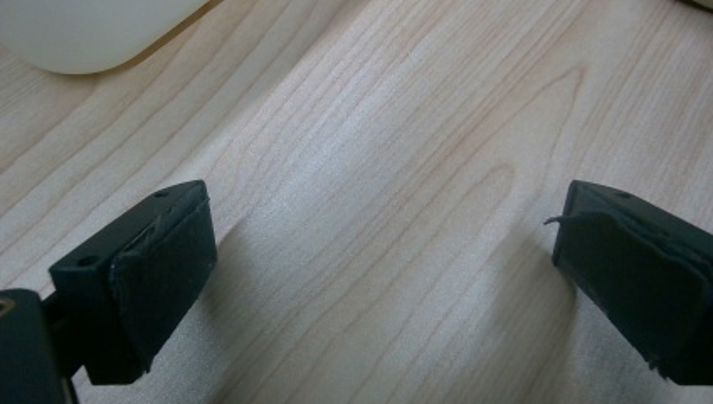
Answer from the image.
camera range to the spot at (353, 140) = 4.4 in
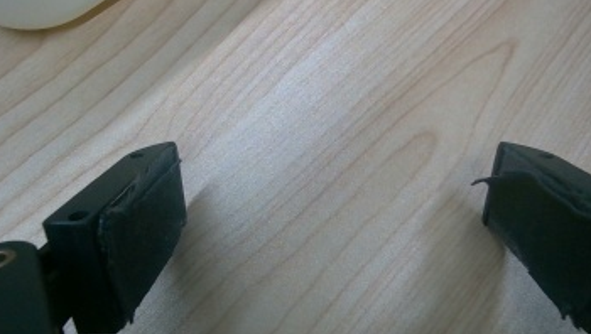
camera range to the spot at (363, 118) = 4.4 in
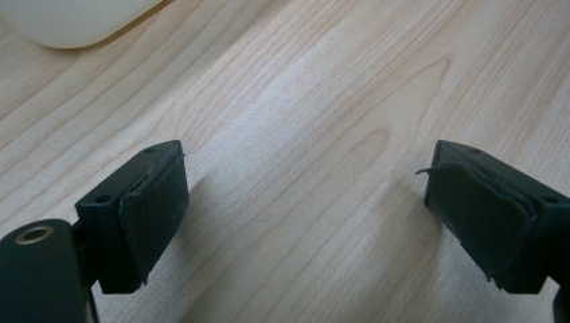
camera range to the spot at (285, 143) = 4.3 in
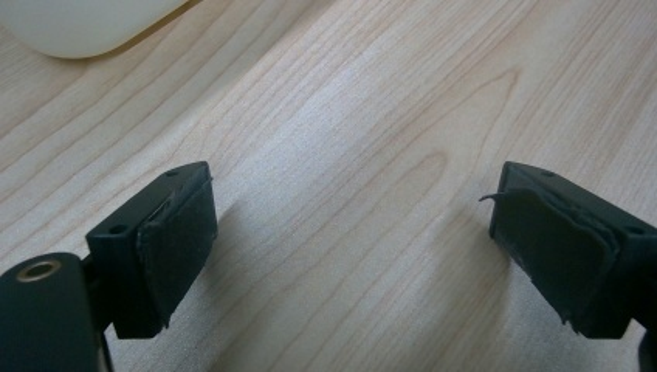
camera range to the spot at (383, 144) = 4.4 in
